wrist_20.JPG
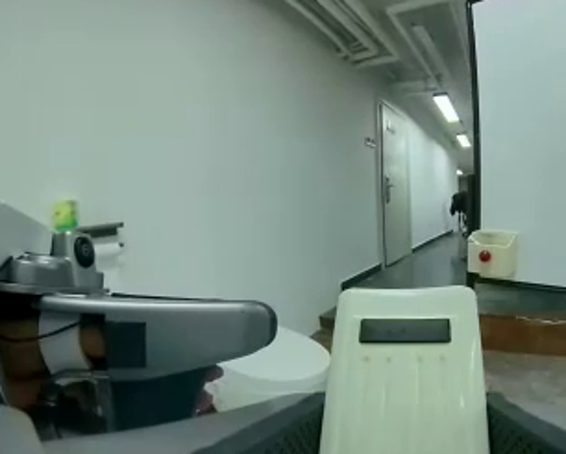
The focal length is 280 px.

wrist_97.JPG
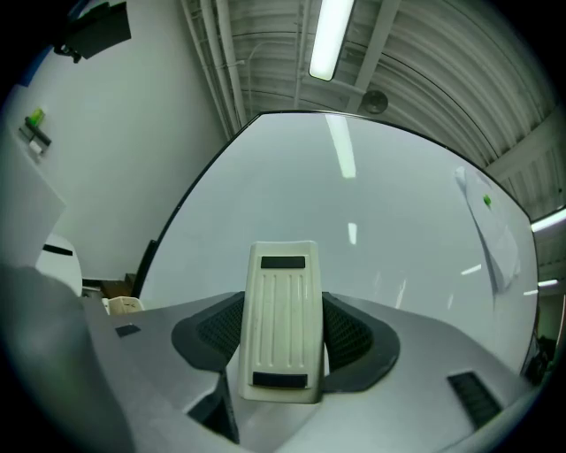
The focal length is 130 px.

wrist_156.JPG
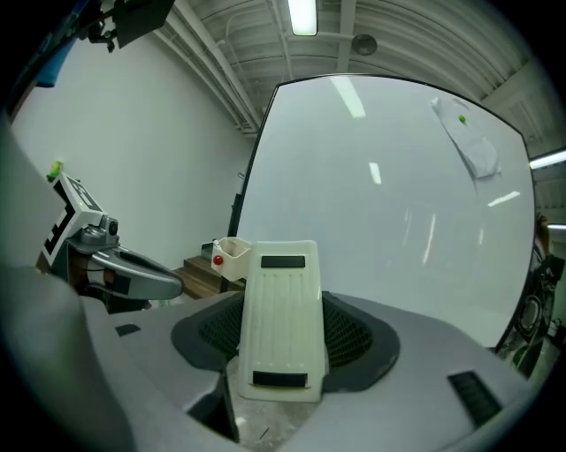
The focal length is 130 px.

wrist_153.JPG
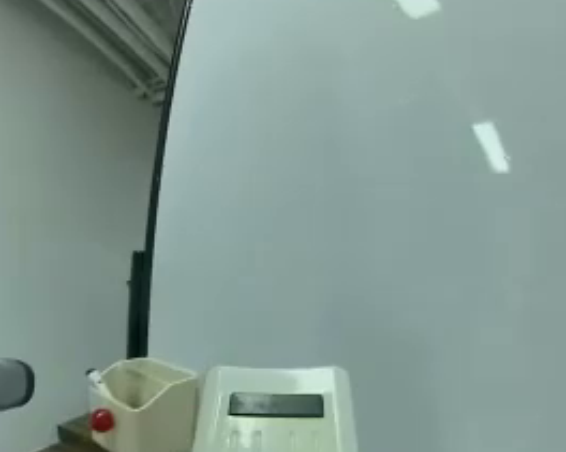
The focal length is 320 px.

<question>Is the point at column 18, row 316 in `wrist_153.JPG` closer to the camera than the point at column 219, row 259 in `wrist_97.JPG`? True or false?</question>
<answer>false</answer>
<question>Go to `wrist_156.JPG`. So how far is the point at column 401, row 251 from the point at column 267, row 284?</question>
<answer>0.356 metres</answer>
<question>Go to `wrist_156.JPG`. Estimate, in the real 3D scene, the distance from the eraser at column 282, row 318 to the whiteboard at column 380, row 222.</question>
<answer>0.338 metres</answer>
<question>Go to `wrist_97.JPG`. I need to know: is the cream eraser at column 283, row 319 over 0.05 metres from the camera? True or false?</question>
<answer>true</answer>
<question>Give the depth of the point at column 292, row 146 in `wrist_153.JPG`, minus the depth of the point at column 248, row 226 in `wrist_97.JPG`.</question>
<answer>0.168 metres</answer>
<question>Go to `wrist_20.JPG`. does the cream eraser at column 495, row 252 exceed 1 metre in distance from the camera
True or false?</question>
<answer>false</answer>
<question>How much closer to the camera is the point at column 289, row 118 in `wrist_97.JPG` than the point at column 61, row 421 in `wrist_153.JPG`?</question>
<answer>1.131 metres</answer>
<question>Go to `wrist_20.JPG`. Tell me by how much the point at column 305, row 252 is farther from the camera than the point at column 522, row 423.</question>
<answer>2.171 metres</answer>
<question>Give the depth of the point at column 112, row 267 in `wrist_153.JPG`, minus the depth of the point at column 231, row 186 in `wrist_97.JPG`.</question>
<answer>1.811 metres</answer>
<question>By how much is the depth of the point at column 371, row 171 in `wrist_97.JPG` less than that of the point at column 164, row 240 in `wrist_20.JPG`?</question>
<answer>1.283 metres</answer>
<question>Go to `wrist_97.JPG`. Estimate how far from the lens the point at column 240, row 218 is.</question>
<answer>0.240 metres</answer>
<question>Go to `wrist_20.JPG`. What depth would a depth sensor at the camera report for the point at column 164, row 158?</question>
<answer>1.500 metres</answer>
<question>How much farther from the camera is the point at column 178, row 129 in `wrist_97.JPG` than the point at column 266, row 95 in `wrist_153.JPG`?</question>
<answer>0.665 metres</answer>
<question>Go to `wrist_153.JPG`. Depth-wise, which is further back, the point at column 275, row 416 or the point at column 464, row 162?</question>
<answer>the point at column 464, row 162</answer>
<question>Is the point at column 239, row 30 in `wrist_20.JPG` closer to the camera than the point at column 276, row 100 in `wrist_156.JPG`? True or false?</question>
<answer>false</answer>
